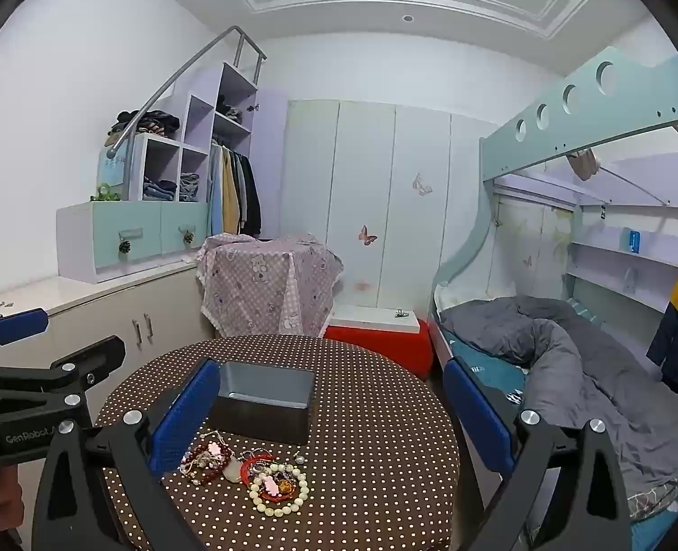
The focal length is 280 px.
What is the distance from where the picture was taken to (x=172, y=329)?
1.015m

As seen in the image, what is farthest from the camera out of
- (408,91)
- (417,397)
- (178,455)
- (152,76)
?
(408,91)

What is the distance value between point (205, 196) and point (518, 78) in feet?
8.018

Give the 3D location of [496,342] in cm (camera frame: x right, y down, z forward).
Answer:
(74.7, 31.3, 114.1)

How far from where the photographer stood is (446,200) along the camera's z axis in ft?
5.679

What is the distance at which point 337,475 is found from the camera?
0.269m

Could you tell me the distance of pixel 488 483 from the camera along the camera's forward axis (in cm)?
53.7

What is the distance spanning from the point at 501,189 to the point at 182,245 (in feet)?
6.485

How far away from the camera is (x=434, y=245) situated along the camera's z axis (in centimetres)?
180.0

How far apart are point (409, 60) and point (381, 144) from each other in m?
0.767

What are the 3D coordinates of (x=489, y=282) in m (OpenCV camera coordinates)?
(1.071, 0.048, 1.776)

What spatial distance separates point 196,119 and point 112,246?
35.67 inches

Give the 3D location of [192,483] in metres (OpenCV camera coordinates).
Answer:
(-0.165, 0.238, 0.218)

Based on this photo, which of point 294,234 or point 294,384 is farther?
point 294,234

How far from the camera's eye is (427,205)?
1.757m

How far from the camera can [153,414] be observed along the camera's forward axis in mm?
65

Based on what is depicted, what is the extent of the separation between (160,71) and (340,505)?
1.916 meters

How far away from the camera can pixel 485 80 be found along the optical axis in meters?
1.503

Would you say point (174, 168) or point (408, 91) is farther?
point (408, 91)

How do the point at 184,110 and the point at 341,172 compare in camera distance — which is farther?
the point at 341,172

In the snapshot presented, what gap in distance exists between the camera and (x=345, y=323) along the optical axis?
166.4 centimetres

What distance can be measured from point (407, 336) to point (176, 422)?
1588 mm

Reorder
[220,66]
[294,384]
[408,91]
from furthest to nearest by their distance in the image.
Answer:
[408,91]
[220,66]
[294,384]
